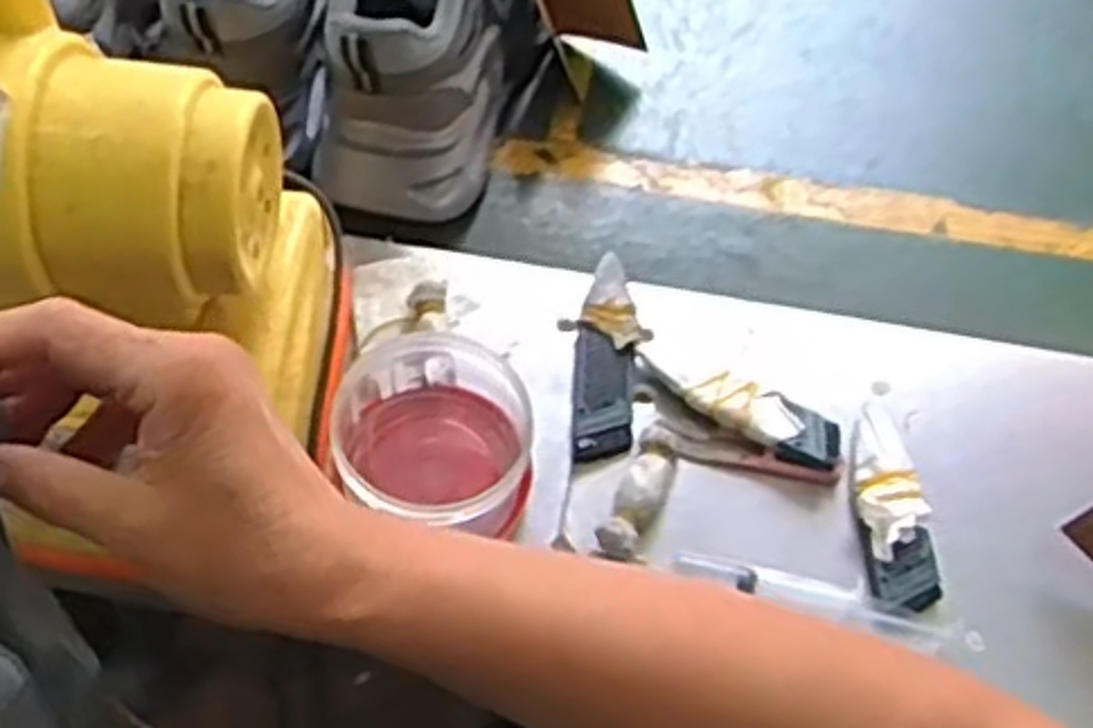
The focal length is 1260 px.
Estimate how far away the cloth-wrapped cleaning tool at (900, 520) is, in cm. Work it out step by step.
Edges: (867, 401), (911, 615)
Physical size across the view ≈ 11.5 cm
Size in pixels = √((911 - 867)² + (615 - 401)²) = 218 px
Distance = focal length · physical size / size in pixels = 1260 · 11.5 / 218 = 66.5 cm
